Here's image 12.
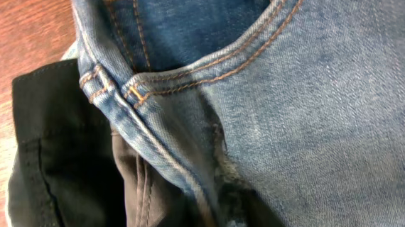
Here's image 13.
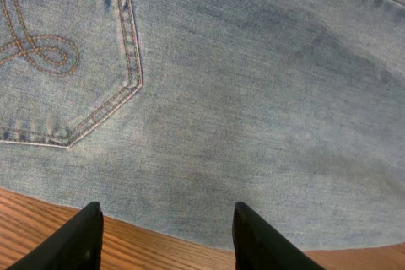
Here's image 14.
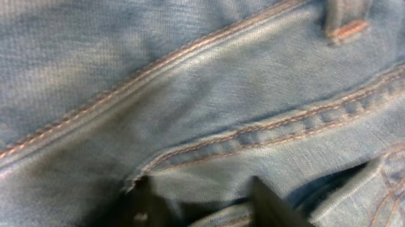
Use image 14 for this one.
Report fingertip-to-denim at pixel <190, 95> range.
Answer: 1.7 inches
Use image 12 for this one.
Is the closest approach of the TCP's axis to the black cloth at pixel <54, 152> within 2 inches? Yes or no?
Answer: no
